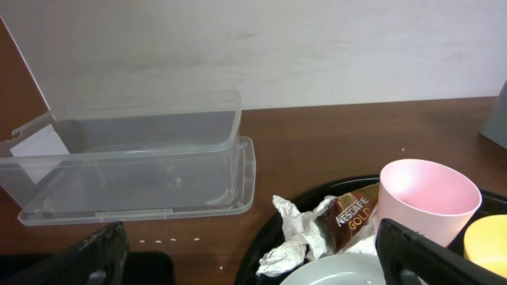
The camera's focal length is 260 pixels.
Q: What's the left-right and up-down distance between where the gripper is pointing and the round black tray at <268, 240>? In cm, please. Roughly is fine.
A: 2 cm right, 15 cm down
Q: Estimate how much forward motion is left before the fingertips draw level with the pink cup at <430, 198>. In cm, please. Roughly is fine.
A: 14 cm
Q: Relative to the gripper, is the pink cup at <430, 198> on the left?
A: no
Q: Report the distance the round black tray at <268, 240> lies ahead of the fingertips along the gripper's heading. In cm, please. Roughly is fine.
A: 13 cm
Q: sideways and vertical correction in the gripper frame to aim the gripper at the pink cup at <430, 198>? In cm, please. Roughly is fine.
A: 18 cm right, 9 cm down
